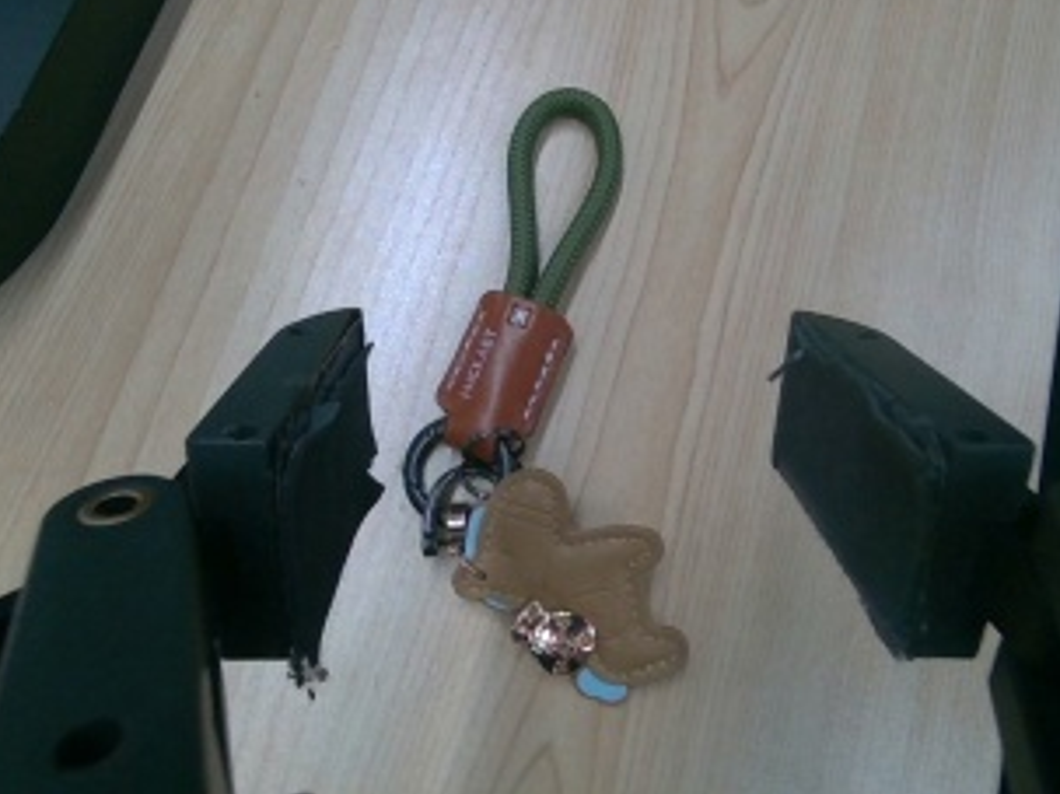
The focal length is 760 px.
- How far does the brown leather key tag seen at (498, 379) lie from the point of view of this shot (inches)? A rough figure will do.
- Approximately 7 in
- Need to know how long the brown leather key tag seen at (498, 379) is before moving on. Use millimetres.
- Approximately 39 mm
